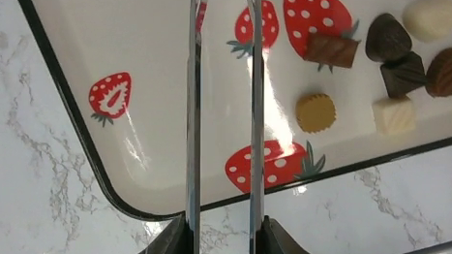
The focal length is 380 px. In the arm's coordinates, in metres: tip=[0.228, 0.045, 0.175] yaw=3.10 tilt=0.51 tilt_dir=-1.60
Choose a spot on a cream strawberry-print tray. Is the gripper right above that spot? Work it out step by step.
Cream strawberry-print tray: pixel (105, 2)
Where the gripper would land: (226, 127)
Offset right in the picture ≈ -0.086 m
Offset up in the picture ≈ 0.093 m
Picture right, in the arm's axes = (cos(yaw), sin(yaw)) = (cos(3.10), sin(3.10)) = (-0.999, 0.042)
Picture up, in the arm's axes = (-sin(yaw), cos(yaw)) = (-0.042, -0.999)
Move = offset right × picture right + offset up × picture up = -0.086 × (-0.999, 0.042) + 0.093 × (-0.042, -0.999) = (0.082, -0.097) m
Goal = tip + move = (0.228, 0.045) + (0.082, -0.097) = (0.310, -0.052) m
Length of the move = √(0.082² + (-0.097)²) = 0.127 m
Lined up (within 0.02 m)? 0.127 ≥ 0.02, so no
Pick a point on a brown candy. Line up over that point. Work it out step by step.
Brown candy: pixel (448, 70)
Where the gripper would land: (226, 127)
Offset right in the picture ≈ 0.162 m
Offset up in the picture ≈ 0.045 m
Picture right, in the arm's axes = (cos(yaw), sin(yaw)) = (cos(3.10), sin(3.10)) = (-0.999, 0.042)
Picture up, in the arm's axes = (-sin(yaw), cos(yaw)) = (-0.042, -0.999)
Move = offset right × picture right + offset up × picture up = 0.162 × (-0.999, 0.042) + 0.045 × (-0.042, -0.999) = (-0.164, -0.038) m
Goal = tip + move = (0.228, 0.045) + (-0.164, -0.038) = (0.064, 0.007) m
Length of the move = √((-0.164)² + (-0.038)²) = 0.168 m
Lined up to begin with (within 0.02 m)? 0.168 ≥ 0.02, so no
